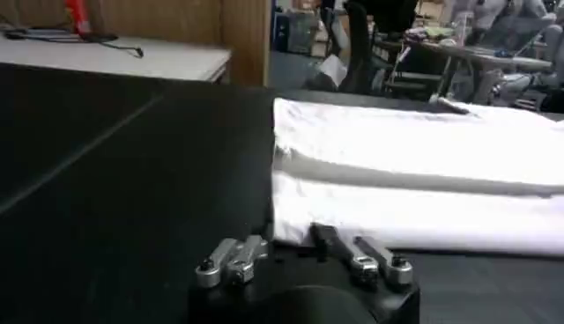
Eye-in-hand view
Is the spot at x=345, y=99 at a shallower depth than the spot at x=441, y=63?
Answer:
yes
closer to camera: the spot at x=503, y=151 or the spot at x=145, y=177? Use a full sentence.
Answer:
In the comparison between the spot at x=503, y=151 and the spot at x=145, y=177, the closer to the camera is the spot at x=145, y=177.
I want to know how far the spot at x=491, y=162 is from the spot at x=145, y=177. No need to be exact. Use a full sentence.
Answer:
The segment joining the spot at x=491, y=162 and the spot at x=145, y=177 has a length of 16 in.
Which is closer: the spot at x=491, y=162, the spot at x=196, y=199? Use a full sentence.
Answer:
Comparing the spot at x=491, y=162 with the spot at x=196, y=199, the nearer to the camera is the spot at x=196, y=199.
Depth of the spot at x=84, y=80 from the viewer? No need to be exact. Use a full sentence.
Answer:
The photo places the spot at x=84, y=80 at a depth of 22 in.
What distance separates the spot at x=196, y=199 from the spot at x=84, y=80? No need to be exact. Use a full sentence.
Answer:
A straight line from the spot at x=196, y=199 to the spot at x=84, y=80 would be 18 in long.
